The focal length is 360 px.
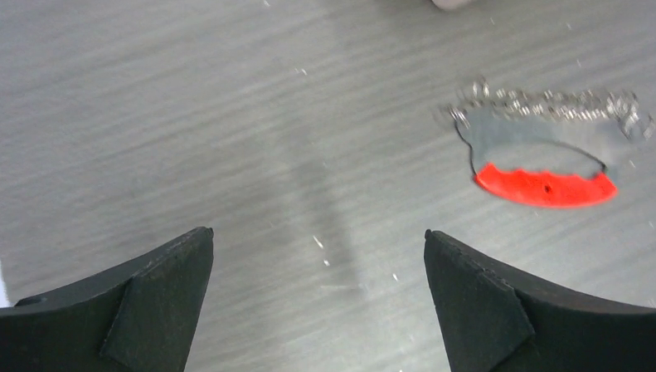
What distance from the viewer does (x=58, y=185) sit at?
0.286 metres

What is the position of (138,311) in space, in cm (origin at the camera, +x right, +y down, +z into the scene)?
(-4.8, 3.2, 8.8)

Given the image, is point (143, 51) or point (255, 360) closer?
point (255, 360)

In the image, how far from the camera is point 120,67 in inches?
11.94

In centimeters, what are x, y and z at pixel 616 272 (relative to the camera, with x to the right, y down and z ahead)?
(23.4, 7.0, 28.9)

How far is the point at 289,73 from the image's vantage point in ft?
1.006

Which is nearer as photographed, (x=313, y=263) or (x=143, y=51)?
(x=313, y=263)

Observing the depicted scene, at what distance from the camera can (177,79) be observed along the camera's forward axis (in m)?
0.303

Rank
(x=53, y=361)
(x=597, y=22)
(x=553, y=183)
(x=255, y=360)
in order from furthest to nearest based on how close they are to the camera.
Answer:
(x=597, y=22) > (x=553, y=183) > (x=255, y=360) > (x=53, y=361)

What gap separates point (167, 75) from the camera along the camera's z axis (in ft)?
0.995

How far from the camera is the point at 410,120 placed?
0.304 m

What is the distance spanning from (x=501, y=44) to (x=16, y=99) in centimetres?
41.9

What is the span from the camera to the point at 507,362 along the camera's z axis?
8.2cm

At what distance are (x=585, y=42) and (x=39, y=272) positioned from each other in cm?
49.9

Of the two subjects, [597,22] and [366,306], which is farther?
[597,22]

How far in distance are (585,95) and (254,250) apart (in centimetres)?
31.1

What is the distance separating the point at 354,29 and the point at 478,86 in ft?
0.387

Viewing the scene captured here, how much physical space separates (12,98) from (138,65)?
108 millimetres

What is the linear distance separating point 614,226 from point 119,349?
357 millimetres

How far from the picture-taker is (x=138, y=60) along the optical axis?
1.000ft

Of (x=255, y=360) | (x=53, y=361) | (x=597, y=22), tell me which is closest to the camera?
(x=53, y=361)

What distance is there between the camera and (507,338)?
0.271 feet

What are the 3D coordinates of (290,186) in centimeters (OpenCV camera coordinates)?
(-3.1, 0.0, 29.2)
